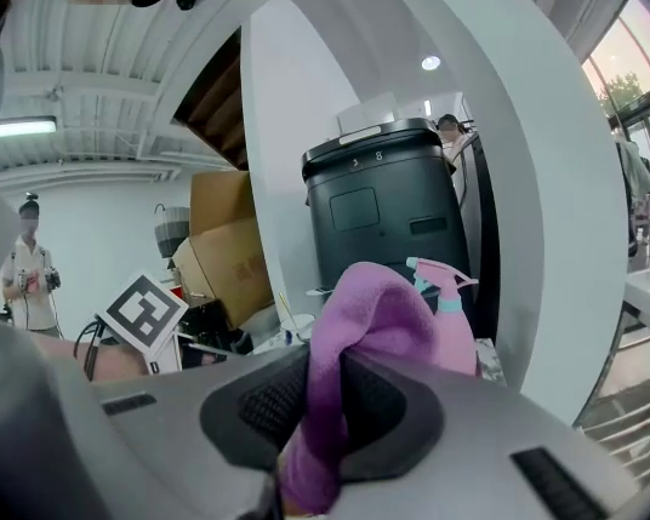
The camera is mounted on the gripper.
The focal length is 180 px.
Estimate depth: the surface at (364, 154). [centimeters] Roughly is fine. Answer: It's roughly 53 cm from the lens.
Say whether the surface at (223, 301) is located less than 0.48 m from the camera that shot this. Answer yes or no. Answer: No.
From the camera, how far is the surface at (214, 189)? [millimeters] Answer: Depth: 638 mm.
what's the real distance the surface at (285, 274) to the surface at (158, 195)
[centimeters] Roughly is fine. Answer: About 308 cm.
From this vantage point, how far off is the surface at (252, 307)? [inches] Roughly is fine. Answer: Maybe 34 in.
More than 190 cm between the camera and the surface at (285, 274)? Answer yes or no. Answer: No.
